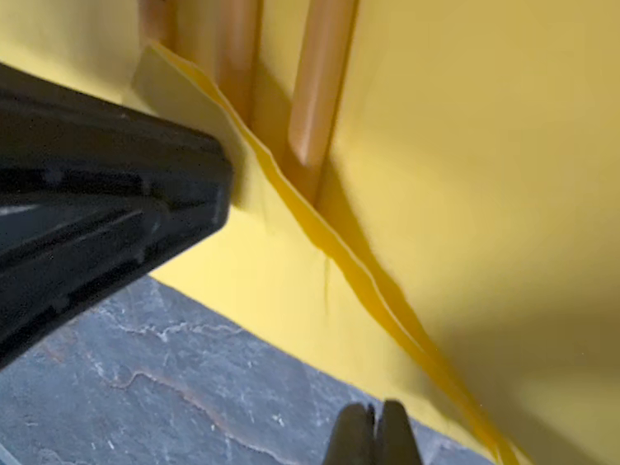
(1) Measure the straight-line distance from point (x=585, y=16) to point (x=415, y=152).
(A) 3.1 inches (B) 1.4 inches
Solution: (B)
(2) Camera distance of point (x=271, y=109)?
(A) 9.1 inches (B) 4.5 inches
Solution: (B)
(3) I want the depth gap: how far behind point (x=585, y=16) is point (x=231, y=372)?
(A) 3.3 inches (B) 6.9 inches (C) 0.7 inches (D) 1.6 inches
Solution: (A)
(4) Tell me how far into the scene point (x=415, y=152) sits, measured from the camera.
(A) 3.8 inches (B) 6.9 inches
Solution: (A)
(5) What's the distance from my viewpoint to point (x=302, y=334)?
(A) 5.0 inches (B) 10.0 inches
Solution: (A)
(6) Please tell me the depth of point (x=476, y=302) as seen from the camera.
(A) 2.5 inches (B) 3.9 inches (C) 6.0 inches
Solution: (B)
(7) How far is point (x=60, y=21) from where the picture was taken?
(A) 6.0 inches (B) 10.5 inches
Solution: (A)
